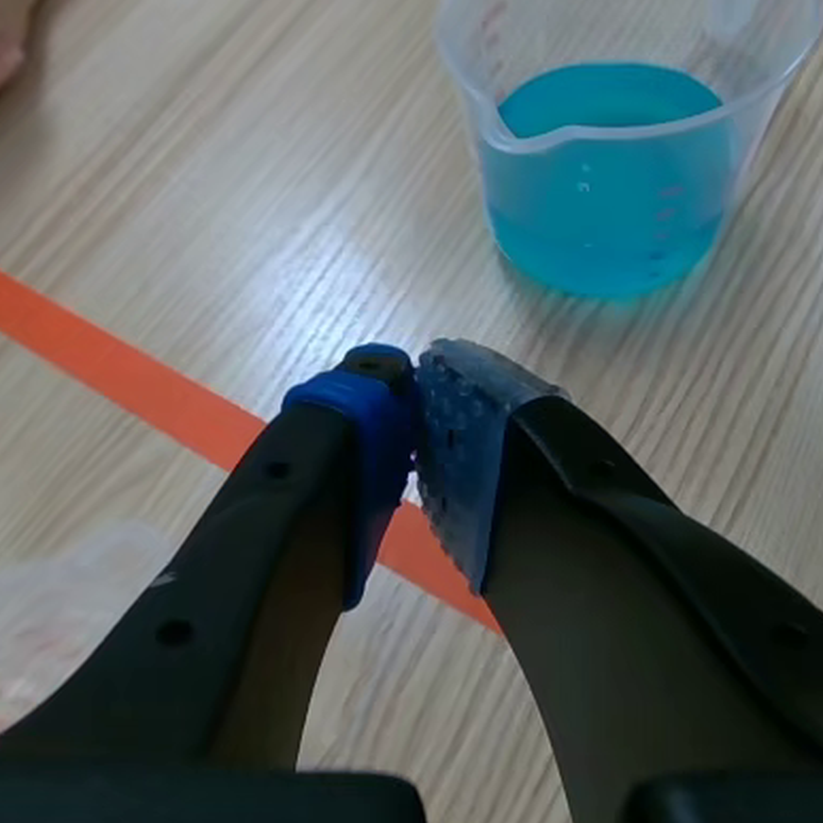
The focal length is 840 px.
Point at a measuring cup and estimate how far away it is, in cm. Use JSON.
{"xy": [624, 35], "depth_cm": 26.6}
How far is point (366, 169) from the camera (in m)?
0.314
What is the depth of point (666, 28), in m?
0.258
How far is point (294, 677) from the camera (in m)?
0.086
